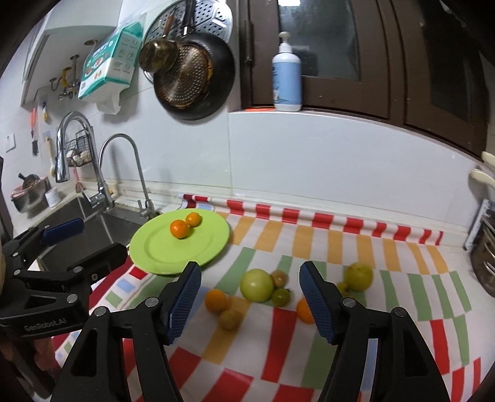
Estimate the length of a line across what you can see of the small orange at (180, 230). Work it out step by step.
Actual span ~ 4.2 cm
Edges: (173, 221), (185, 237)
Span in pixels = sqrt((185 - 173)**2 + (237 - 221)**2) = 20 px
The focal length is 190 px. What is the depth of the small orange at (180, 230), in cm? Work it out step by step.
Depth = focal length * actual span / span in pixels = 190 * 4.2 / 20 = 39.9 cm
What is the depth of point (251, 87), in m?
0.40
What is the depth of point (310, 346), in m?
0.19
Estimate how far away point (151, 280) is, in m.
0.29
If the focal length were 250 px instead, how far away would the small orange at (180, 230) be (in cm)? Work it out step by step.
Depth = focal length * actual span / span in pixels = 250 * 4.2 / 20 = 52.5 cm
